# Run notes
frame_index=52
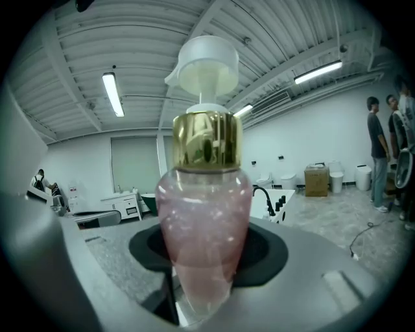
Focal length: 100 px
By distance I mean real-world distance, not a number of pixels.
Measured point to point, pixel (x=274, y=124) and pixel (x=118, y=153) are 17.9 feet apart.
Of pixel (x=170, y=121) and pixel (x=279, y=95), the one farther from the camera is pixel (x=170, y=121).
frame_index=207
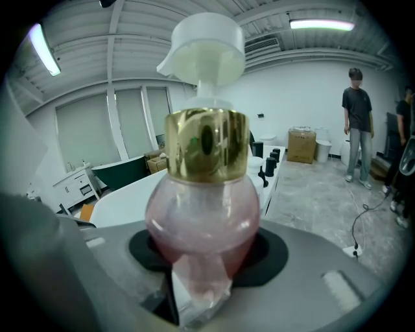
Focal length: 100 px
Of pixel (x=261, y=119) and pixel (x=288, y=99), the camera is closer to pixel (x=288, y=99).
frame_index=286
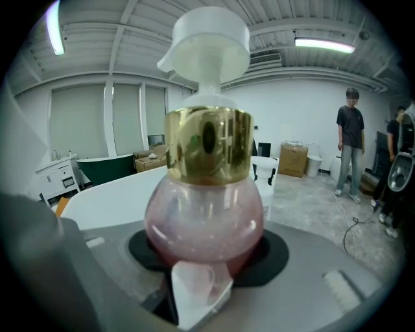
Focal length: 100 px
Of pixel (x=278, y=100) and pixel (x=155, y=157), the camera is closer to pixel (x=155, y=157).
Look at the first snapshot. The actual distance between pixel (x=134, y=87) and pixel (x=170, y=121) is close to 5.7 feet.
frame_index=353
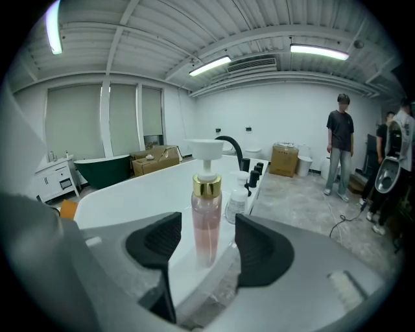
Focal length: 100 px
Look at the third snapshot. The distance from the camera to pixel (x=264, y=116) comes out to 8.2 feet.
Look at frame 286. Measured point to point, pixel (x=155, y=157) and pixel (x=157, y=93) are 8.2 feet apart.
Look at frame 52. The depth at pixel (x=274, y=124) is 9.9 feet.
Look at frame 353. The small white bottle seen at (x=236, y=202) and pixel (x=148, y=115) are 11.6 feet apart.
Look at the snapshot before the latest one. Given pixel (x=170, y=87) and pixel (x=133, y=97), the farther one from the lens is pixel (x=170, y=87).
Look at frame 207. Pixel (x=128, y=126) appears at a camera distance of 7.3 feet.
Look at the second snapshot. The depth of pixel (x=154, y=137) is 8.9 feet.
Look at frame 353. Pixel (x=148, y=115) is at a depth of 8.6 feet.
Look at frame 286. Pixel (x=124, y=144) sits 7.2 feet from the camera.
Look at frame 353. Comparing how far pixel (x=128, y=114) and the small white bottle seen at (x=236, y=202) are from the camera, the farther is pixel (x=128, y=114).
